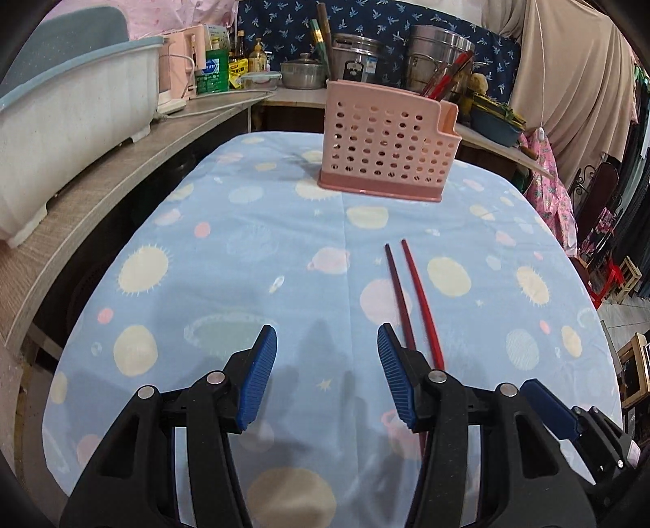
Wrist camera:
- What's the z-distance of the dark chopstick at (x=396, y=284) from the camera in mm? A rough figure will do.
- about 220 millimetres
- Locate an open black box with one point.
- This image doesn't seem to have an open black box in it.
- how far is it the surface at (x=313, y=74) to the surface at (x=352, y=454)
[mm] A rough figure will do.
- about 1051 millimetres
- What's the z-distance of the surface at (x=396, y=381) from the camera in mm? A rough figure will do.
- about 87 millimetres
